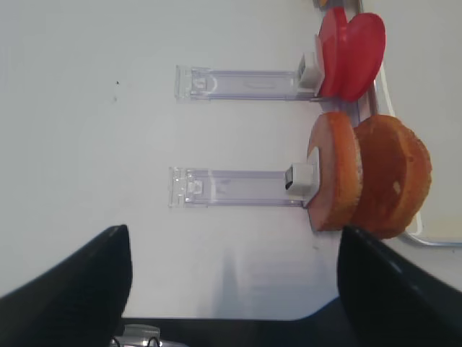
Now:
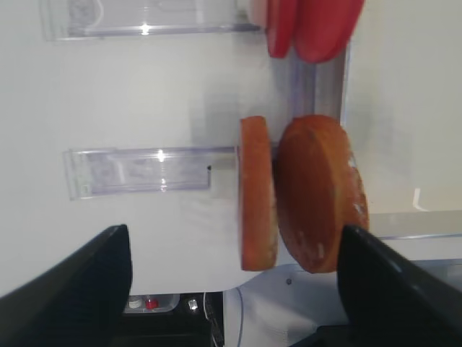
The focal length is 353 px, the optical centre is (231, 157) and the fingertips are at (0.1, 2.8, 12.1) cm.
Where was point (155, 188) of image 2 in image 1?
[236, 202]
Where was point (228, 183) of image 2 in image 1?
[307, 176]
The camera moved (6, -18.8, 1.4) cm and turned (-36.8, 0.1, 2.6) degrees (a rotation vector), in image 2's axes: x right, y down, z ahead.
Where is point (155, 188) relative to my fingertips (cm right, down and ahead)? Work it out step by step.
Match in image 1: (236, 202)
Lens distortion: small
With the camera's turn undone = (236, 202) rotated by (36.8, -0.1, -2.6) degrees = (233, -43)
Parallax in y = -43 - 188 = -231 px
Pixels from centre = -43 - 157 = -200 px
Depth = (focal length * move down - pixels from centre * move ahead) / parallax = (353 * (-18.8) - (-200) * 1.4) / (-231) = (-6636.4 - (-280)) / (-231) = -6356.4 / (-231) = 27.5 cm
Right of the camera = (x - centre x) * depth / focal length = (155 - 231) * 27.5 / 353 = -5.9 cm
Down from the camera = (y - centre y) * depth / focal length = (188 - 157) * 27.5 / 353 = 2.4 cm
Offset = (right, down, depth) - fingertips = (-5.9, 2.4, 27.5) - (0.1, 2.8, 12.1) = (-6.0, -0.4, 15.4) cm
If I closed now, would that point be between the fingertips? no
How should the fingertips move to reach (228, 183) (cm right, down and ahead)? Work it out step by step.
Match in image 1: (307, 176)
Lens distortion: small
With the camera's turn undone = (307, 176) rotated by (36.8, -0.1, -2.6) degrees = (317, -83)
Parallax in y = -83 - 183 = -266 px
Pixels from centre = -83 - 157 = -240 px
Depth = (focal length * move down - pixels from centre * move ahead) / parallax = (353 * (-18.8) - (-240) * 1.4) / (-266) = (-6636.4 - (-336)) / (-266) = -6300.4 / (-266) = 23.7 cm
Right of the camera = (x - centre x) * depth / focal length = (228 - 231) * 23.7 / 353 = -0.2 cm
Down from the camera = (y - centre y) * depth / focal length = (183 - 157) * 23.7 / 353 = 1.7 cm
Offset = (right, down, depth) - fingertips = (-0.2, 1.7, 23.7) - (0.1, 2.8, 12.1) = (-0.3, -1.1, 11.6) cm
If I closed now, would that point be between the fingertips? no
